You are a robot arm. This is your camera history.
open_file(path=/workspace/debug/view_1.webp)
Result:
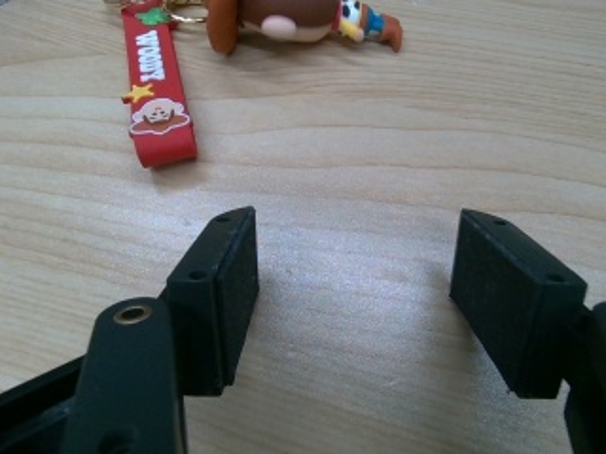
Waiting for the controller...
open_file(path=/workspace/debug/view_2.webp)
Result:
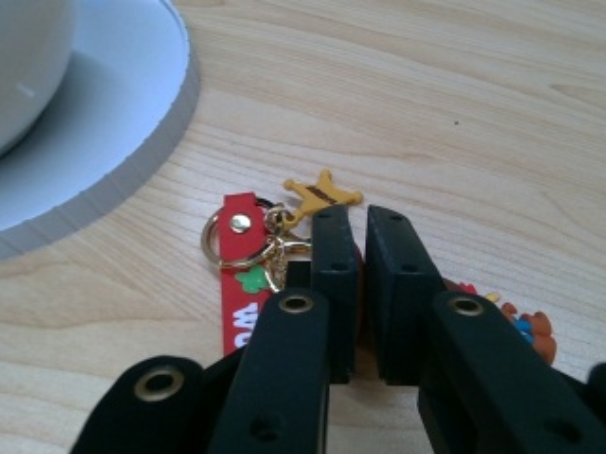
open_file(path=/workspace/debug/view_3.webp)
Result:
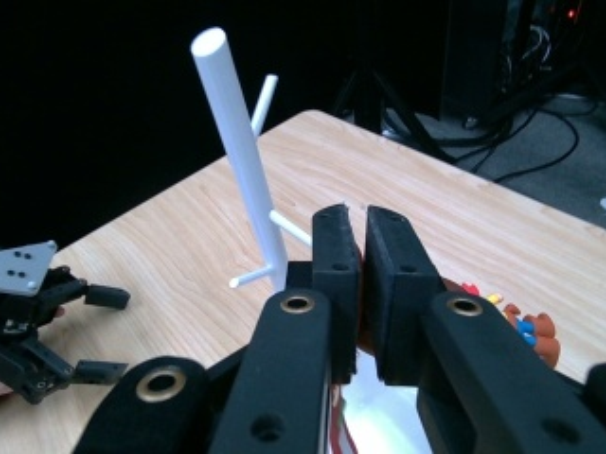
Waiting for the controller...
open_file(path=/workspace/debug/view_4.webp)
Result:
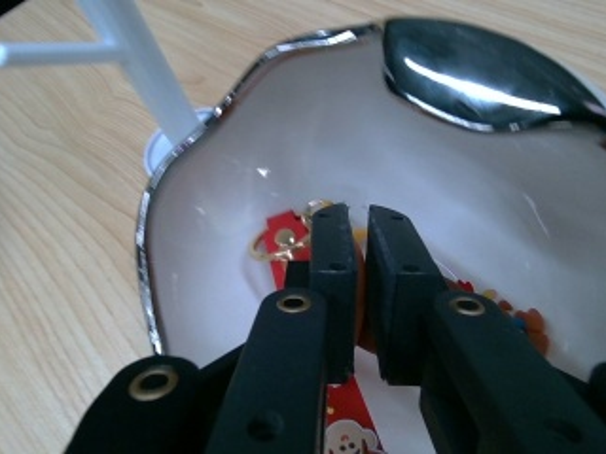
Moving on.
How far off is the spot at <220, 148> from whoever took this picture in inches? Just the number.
5.2

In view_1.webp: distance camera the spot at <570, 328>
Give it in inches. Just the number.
2.6

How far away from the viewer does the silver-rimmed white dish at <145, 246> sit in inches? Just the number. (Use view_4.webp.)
4.7

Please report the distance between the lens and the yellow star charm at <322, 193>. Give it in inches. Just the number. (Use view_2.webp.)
6.0

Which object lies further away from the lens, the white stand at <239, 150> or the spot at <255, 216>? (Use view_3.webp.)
spot at <255, 216>

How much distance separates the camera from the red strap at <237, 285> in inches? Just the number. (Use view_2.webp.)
5.4

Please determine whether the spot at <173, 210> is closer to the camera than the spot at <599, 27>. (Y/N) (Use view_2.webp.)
Y

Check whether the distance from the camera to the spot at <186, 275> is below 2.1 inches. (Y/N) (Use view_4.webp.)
N

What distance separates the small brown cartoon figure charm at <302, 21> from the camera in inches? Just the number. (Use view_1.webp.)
5.4

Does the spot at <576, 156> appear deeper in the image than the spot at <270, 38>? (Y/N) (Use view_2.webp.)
N

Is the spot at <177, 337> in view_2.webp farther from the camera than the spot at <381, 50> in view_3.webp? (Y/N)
N

